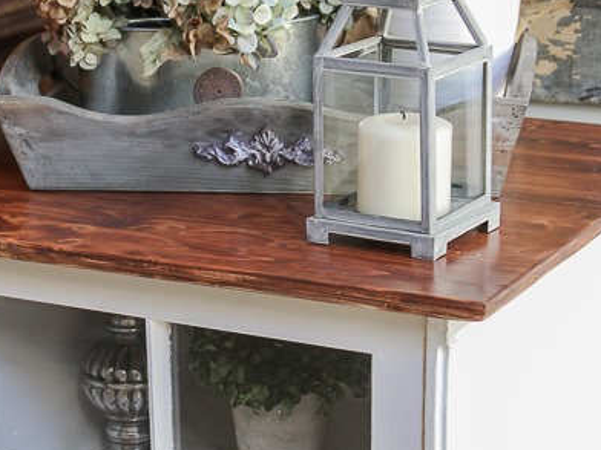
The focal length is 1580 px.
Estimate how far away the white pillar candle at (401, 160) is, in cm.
134.1
